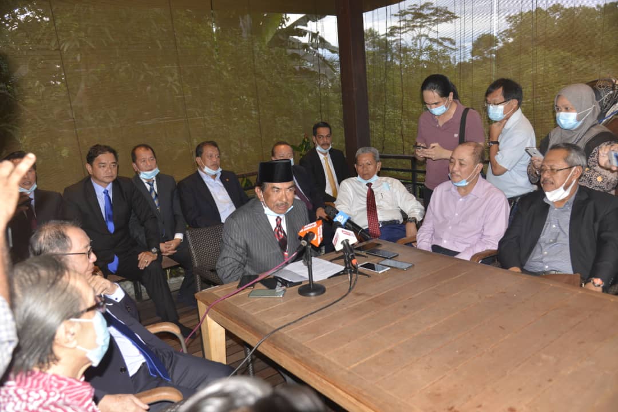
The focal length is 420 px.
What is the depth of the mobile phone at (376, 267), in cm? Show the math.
Edge pixels: (360, 264), (386, 270)
Actual size across the line of sight ≈ 15.5 cm
Size in pixels = √((386 - 360)² + (270 - 264)²) = 27 px
Distance from the camera = focal length · actual size / size in pixels = 420 · 15.5 / 27 = 241.1 cm
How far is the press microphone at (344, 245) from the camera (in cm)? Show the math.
Edge pixels: (347, 229), (346, 268)
Actual size across the line of sight ≈ 20.2 cm
Size in pixels = √((347 - 346)² + (268 - 229)²) = 39 px
Distance from the camera = focal length · actual size / size in pixels = 420 · 20.2 / 39 = 217.5 cm
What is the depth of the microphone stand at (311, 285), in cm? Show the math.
Edge pixels: (303, 245), (319, 295)
Actual size across the line of sight ≈ 26.5 cm
Size in pixels = √((319 - 303)² + (295 - 245)²) = 52 px
Distance from the camera = focal length · actual size / size in pixels = 420 · 26.5 / 52 = 214.0 cm
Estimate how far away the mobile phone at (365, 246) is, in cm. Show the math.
Edge pixels: (355, 250), (378, 242)
Actual size across the line of sight ≈ 16.1 cm
Size in pixels = √((378 - 355)² + (250 - 242)²) = 24 px
Distance from the camera = focal length · actual size / size in pixels = 420 · 16.1 / 24 = 281.8 cm
